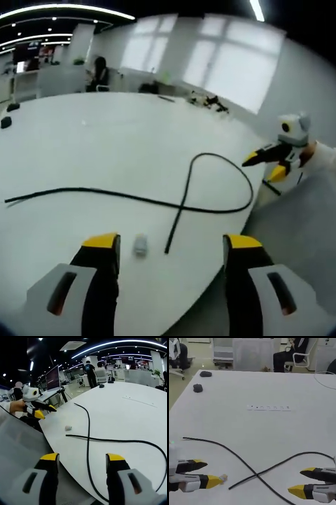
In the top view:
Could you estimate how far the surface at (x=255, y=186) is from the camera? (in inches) 18.9 inches
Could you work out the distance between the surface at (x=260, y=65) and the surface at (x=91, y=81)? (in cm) 285.8 centimetres
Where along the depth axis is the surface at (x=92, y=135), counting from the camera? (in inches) 17.4 inches
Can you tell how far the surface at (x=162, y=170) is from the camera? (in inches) 15.8 inches
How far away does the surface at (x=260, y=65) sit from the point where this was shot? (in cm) 156.8 centimetres
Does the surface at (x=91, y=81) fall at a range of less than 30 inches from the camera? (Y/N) N
